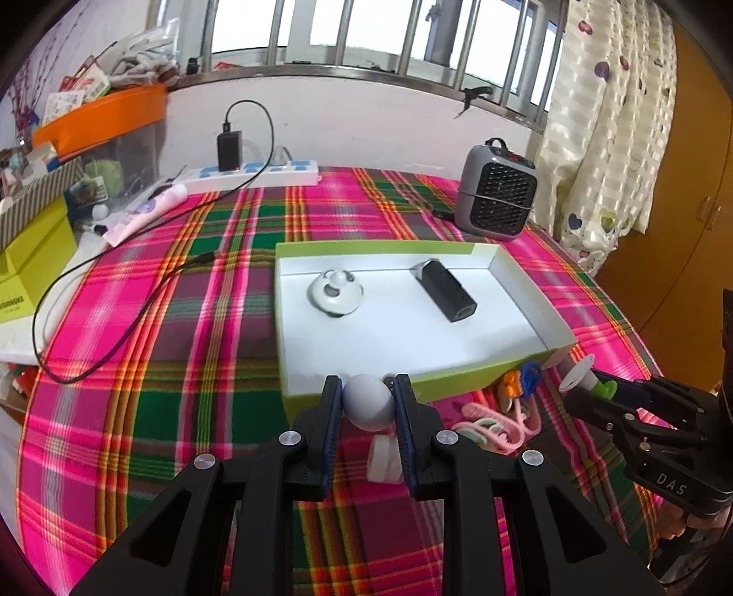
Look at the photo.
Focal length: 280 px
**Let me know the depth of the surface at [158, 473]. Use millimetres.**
Somewhere near 115 millimetres.

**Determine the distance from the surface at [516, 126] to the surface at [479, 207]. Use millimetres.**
That's roughly 471 millimetres.

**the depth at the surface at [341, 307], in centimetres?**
Close to 22.3 centimetres.

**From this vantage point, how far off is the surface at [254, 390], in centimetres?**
17.1 centimetres.

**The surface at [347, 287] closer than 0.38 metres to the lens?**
yes

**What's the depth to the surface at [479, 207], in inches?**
Somewhere near 13.4 inches.

